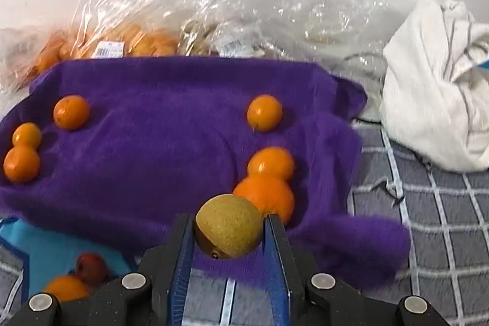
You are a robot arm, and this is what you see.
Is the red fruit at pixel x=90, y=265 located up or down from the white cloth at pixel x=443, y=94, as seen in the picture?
down
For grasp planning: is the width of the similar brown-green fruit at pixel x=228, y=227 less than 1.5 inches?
Yes.
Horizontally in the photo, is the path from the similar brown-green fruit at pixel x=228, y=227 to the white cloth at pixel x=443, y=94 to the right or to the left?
right
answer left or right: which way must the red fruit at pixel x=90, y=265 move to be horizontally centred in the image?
right
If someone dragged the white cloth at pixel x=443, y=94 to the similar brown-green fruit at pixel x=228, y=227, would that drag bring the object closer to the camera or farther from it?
closer
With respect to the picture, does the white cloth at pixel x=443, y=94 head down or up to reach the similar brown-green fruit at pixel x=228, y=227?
down
